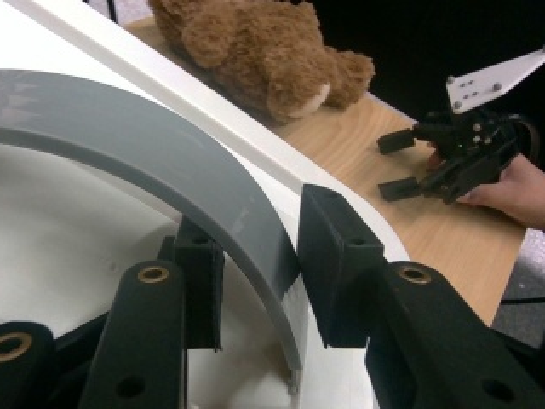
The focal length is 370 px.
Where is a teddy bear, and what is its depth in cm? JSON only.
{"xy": [259, 51], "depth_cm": 41.3}
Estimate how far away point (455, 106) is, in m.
0.345
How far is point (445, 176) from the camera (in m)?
0.370
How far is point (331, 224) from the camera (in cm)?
8.6
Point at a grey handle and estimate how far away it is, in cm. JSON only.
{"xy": [125, 144], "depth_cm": 7.6}
